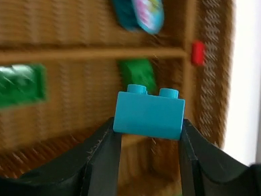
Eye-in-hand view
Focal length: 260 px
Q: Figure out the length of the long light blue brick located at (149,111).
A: 3.2cm
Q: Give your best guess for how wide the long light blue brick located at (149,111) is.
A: 1.9cm
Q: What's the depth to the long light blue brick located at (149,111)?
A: 12.2cm
